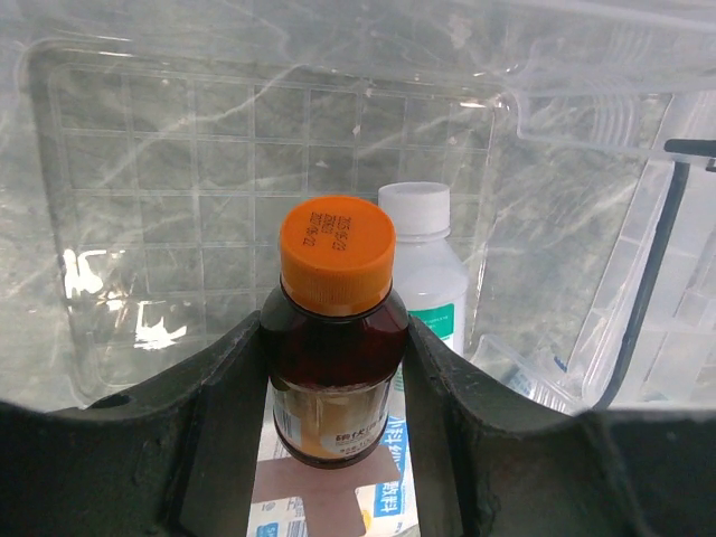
Which object, the spot at (616, 250) or the spot at (149, 210), has more distance to the camera?
Probably the spot at (616, 250).
camera to the spot at (291, 113) distance pls
It's about 18 cm away.
Of the spot at (677, 386) and the spot at (307, 364), which lies nearer to the camera?
It's the spot at (307, 364).
What's the length of the vector from the spot at (278, 209) to the spot at (100, 226)?
7 cm or so.
please estimate depth for the spot at (100, 226)
It's 17 cm away.
camera to the spot at (278, 209) distance pls
Depth: 19 cm.
